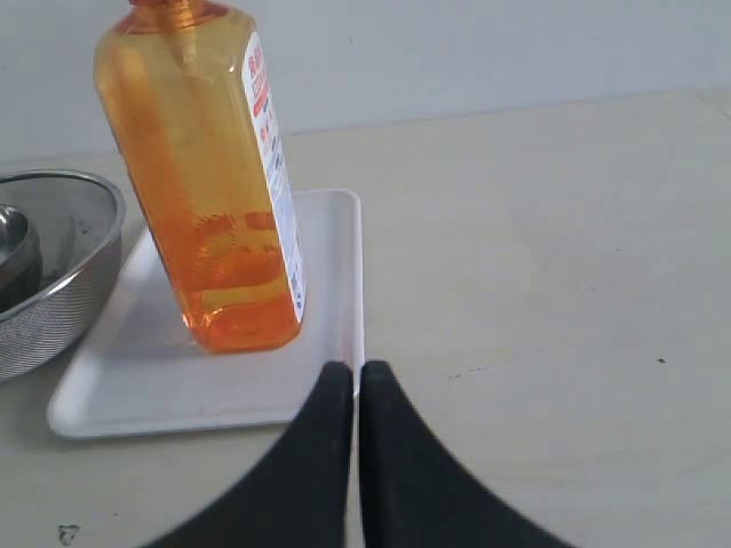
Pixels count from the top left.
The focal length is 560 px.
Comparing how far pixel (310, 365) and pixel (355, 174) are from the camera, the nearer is pixel (310, 365).
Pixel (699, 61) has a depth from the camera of 60.5 cm.
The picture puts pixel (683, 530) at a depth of 25.9 cm.
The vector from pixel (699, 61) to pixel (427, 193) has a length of 35.4 cm.
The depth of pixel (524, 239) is 44.2 cm.
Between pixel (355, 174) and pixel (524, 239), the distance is 19.2 cm.
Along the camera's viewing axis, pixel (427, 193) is 51.3 cm out.
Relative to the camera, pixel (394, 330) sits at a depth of 37.8 cm.
